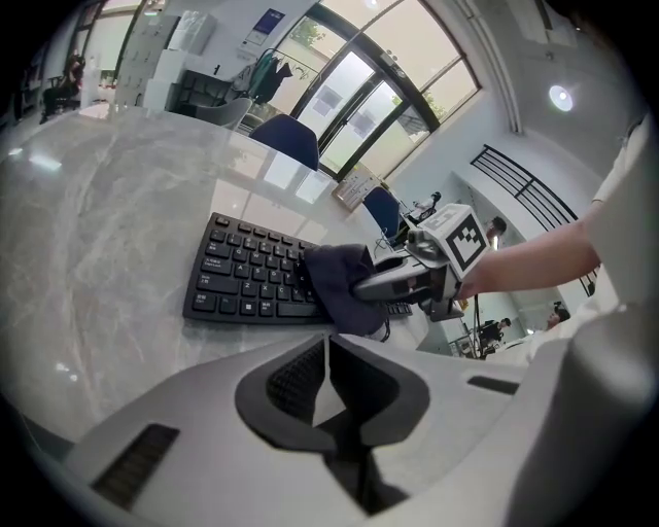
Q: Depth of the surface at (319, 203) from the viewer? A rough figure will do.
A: 16 inches
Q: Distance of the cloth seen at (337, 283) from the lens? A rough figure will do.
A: 8 inches
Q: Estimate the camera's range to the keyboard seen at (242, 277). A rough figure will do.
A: 6 inches
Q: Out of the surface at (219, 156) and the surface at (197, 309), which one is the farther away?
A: the surface at (219, 156)
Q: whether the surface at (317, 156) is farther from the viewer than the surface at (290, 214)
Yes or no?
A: yes
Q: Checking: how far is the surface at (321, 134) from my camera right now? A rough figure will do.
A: 105 inches
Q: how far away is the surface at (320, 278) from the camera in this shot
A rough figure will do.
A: 8 inches
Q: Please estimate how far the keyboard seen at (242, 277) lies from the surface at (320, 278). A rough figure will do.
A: 4 inches
